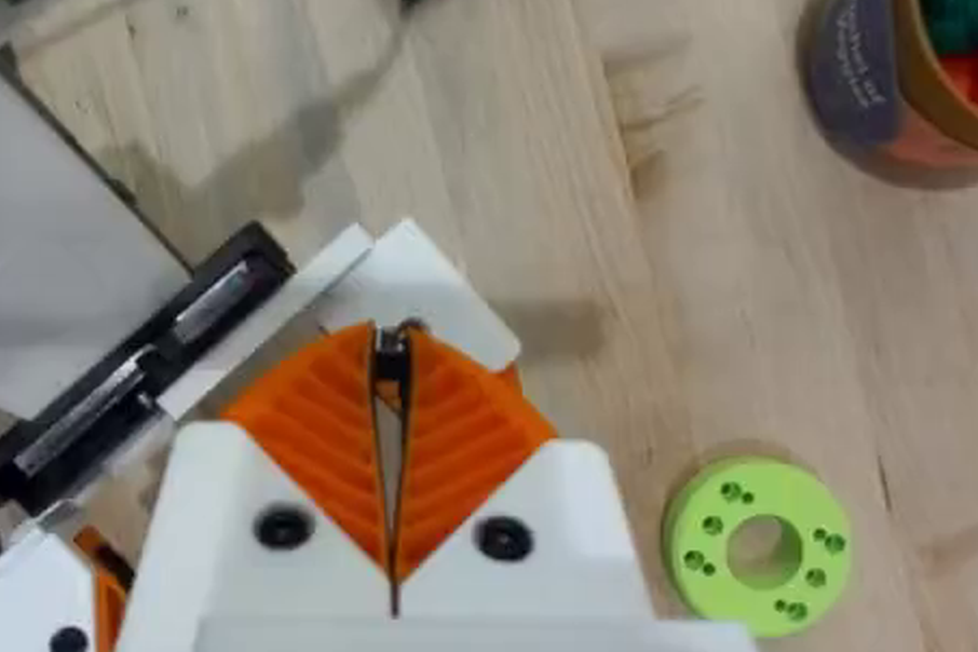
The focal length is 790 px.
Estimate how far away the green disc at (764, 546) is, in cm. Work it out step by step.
Physical span ~ 9.2 cm
Opposite edges: (666, 511), (847, 576)
Span in the image = sqrt((847 - 666)**2 + (576 - 511)**2) = 192 px
Depth = focal length * physical span / span in the image = 790 * 9.2 / 192 = 37.9 cm
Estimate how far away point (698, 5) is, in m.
0.400
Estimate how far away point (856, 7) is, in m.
0.338
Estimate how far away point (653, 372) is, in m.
0.406
